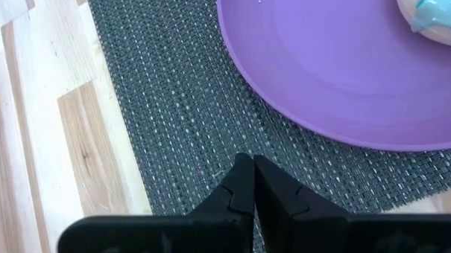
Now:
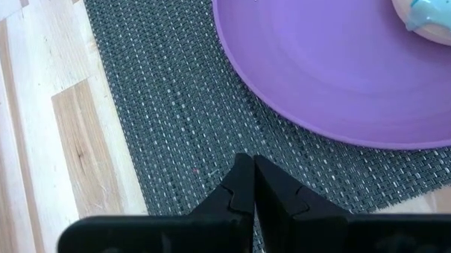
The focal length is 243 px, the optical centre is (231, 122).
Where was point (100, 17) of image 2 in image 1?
[105, 19]
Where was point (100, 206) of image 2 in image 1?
[105, 207]
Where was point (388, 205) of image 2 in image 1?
[393, 206]
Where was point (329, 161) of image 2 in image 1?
[334, 162]
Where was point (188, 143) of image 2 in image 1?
[192, 144]
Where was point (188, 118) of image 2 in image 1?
[193, 120]
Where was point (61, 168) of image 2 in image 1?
[66, 169]
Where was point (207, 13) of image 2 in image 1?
[211, 15]
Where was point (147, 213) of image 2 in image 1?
[151, 213]
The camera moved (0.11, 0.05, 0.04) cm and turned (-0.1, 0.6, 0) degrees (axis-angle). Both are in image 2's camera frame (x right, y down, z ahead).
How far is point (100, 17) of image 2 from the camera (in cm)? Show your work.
Same point in image 1: (105, 19)
Lens distortion: small
With the camera's turn undone = (105, 19) rotated by (0.1, -0.6, 0) degrees = (102, 18)
Disparity in x = 102 − 100 = 2 px, too small to triangulate
Depth by eye ≈ 20.5 cm
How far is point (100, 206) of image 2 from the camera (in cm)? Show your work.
Same point in image 1: (105, 207)
Lens distortion: small
With the camera's turn undone = (105, 207) rotated by (0.1, -0.6, 0) degrees = (102, 207)
Disparity in x = 102 − 100 = 2 px, too small to triangulate
Depth by eye ≈ 17.9 cm
